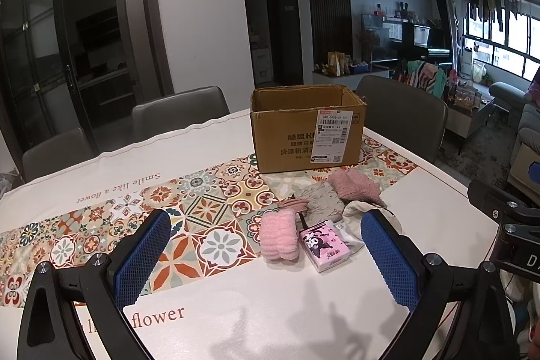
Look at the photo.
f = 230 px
Which of the cardboard box at (286, 116) or the fluffy pink roll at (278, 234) would leave less free room in a box after being packed?
the cardboard box
If both were moved onto an empty tray, which would take up more of its surface, the pink tissue pack or the cardboard box at (286, 116)?
the cardboard box
